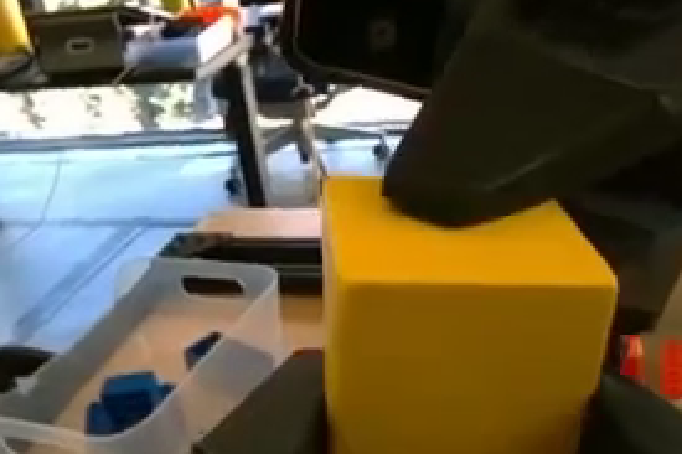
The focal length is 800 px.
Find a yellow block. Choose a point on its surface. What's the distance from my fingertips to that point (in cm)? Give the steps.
Where the fingertips would meet: pixel (443, 393), depth ≈ 11.0 cm
Yellow block: pixel (469, 308), depth ≈ 8.1 cm
Forward = object depth − fingertip depth = 8.1 − 11.0 = -2.9 cm
Right of the fingertips ≈ 0.0 cm
Down from the fingertips ≈ -1.3 cm
Straight-line distance = √(forward² + right² + down²) = √((-2.9)² + 0.0² + (-1.3)²) = 3.2 cm
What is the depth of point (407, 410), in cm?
8.6
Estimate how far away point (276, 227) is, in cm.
83.7
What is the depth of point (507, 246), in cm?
9.0
